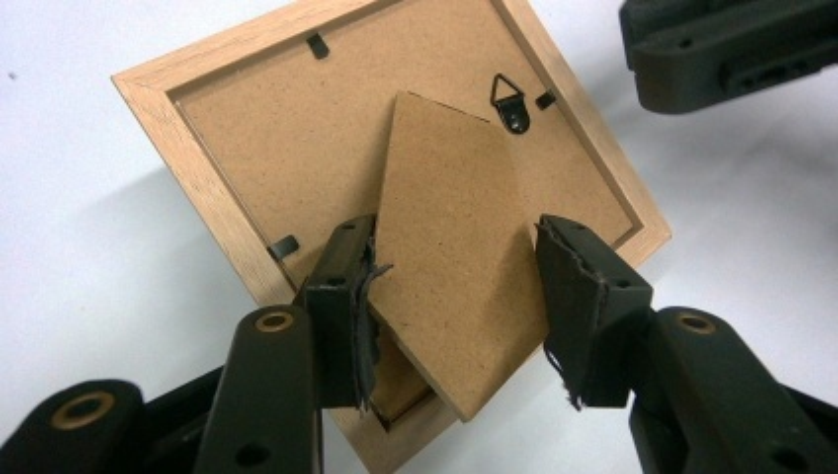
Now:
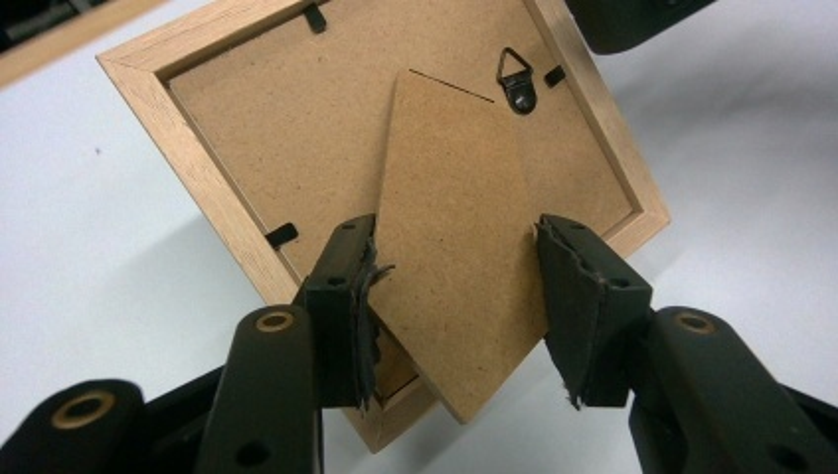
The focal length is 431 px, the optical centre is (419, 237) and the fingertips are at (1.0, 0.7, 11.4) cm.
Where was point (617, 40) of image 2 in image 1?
[673, 104]
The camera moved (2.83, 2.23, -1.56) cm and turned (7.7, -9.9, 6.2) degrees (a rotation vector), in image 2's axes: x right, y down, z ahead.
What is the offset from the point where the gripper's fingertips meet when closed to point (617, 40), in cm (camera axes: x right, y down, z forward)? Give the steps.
In image 1: (673, 104)
Lens distortion: small
Without the rotation = (673, 104) rotated by (-7.7, 9.9, -6.2) degrees = (758, 120)
Disparity in x = 758 − 617 = 141 px
Pixels from centre = 758 − 419 = 339 px
Depth = (focal length × move right − pixels from centre × move ahead) ÷ disparity = (431 × 2.83 − 339 × (-1.56)) ÷ 141 = (1219.73 − (-528.84)) ÷ 141 = 1748.57 ÷ 141 = 12.4 cm
Right of the camera = (x − centre x) × depth ÷ focal length = (617 − 419) × 12.4 ÷ 431 = 5.7 cm
Down from the camera = (y − centre y) × depth ÷ focal length = (40 − 237) × 12.4 ÷ 431 = -5.7 cm
Offset = (right, down, depth) − fingertips = (5.7, -5.7, 12.4) − (1.0, 0.7, 11.4) = (4.7, -6.4, 1.0) cm
Between the fingers? no
